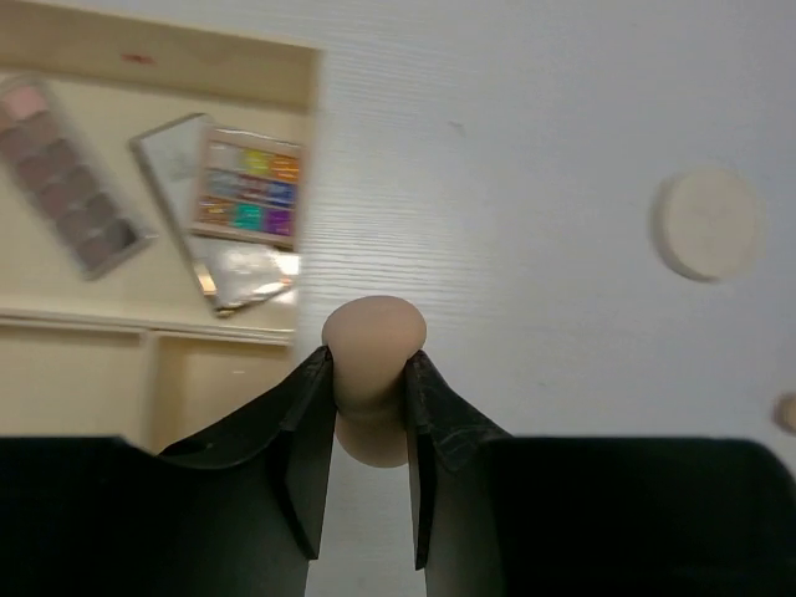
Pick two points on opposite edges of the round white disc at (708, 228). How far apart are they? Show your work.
Physical size ≈ 9.2 cm
Edge pixels: (708, 164), (708, 281)
Apparent size = 281 − 164 = 117 px
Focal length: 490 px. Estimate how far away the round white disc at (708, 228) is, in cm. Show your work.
Depth = focal length × physical size ÷ apparent size = 490 × 9.2 ÷ 117 = 38.5 cm
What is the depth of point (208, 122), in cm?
31.7
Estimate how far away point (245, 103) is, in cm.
33.3
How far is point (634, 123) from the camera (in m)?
0.381
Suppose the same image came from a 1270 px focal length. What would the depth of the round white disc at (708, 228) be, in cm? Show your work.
Depth = focal length × physical size ÷ apparent size = 1270 × 9.2 ÷ 117 = 99.9 cm
